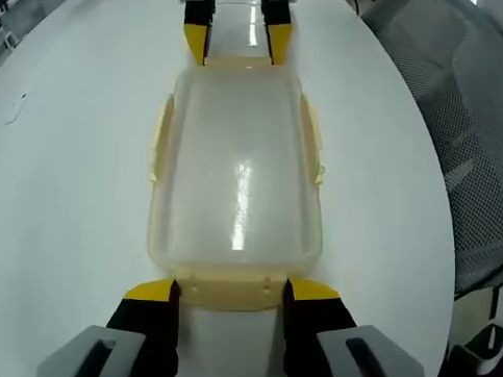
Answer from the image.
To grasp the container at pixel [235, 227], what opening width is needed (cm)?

11.0 centimeters.

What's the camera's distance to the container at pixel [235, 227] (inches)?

5.1 inches.

